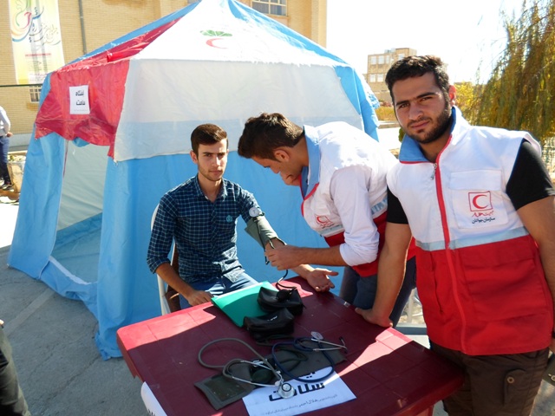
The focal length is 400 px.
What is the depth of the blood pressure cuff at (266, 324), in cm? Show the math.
Endpoints: (245, 329), (295, 317)
True span ≈ 16.7 cm
Span in pixels = sqrt((295 - 245)^2 + (329 - 317)^2) = 51 px
Depth = focal length * true span / span in pixels = 400 * 16.7 / 51 = 131.0 cm
